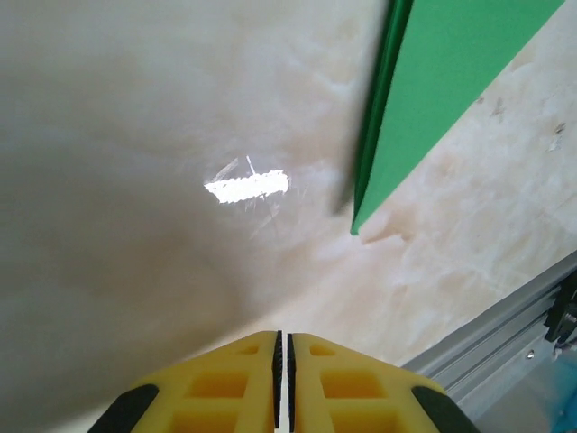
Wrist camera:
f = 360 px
which direction should the robot hand go, and how much, to face the green paper near <457, 45> straight on
right 0.049m and up 0.073m
Please report the distance between the lens and the green paper near <457, 45>.
0.100m
